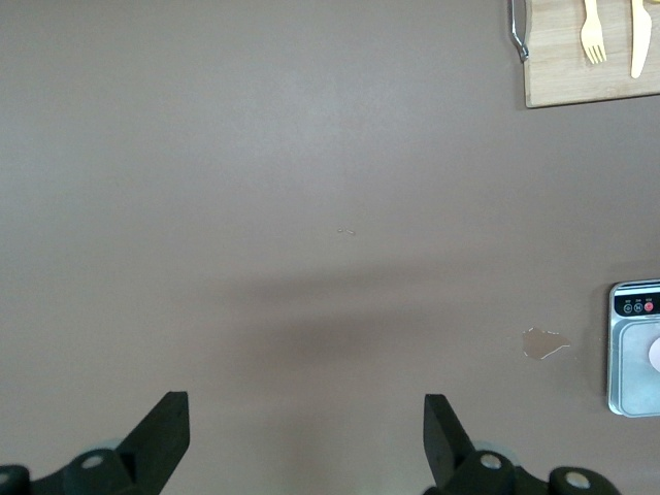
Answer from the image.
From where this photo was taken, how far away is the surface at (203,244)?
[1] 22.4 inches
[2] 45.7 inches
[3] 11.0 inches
1
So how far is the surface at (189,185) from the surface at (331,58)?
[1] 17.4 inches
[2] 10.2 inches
2
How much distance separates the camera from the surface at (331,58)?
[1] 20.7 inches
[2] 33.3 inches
1
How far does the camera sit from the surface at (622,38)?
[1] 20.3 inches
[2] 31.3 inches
1
